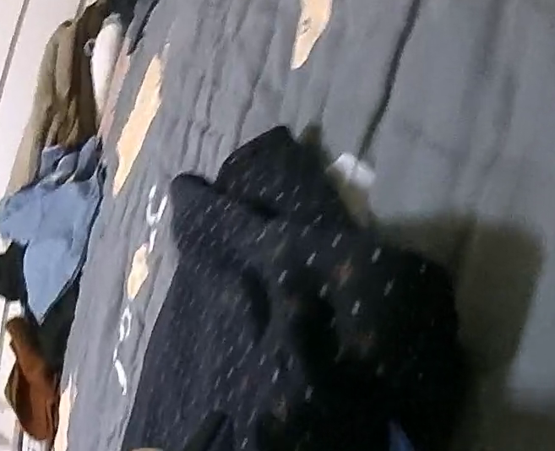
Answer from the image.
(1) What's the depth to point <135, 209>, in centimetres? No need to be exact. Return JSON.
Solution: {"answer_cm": 70}
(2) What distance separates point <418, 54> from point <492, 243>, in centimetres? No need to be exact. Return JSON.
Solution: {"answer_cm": 9}
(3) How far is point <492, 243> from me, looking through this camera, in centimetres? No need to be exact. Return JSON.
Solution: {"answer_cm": 16}
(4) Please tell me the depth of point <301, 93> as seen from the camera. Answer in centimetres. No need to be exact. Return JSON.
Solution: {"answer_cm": 32}
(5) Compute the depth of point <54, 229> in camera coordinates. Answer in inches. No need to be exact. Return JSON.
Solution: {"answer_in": 47}
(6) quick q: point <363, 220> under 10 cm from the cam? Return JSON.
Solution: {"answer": false}
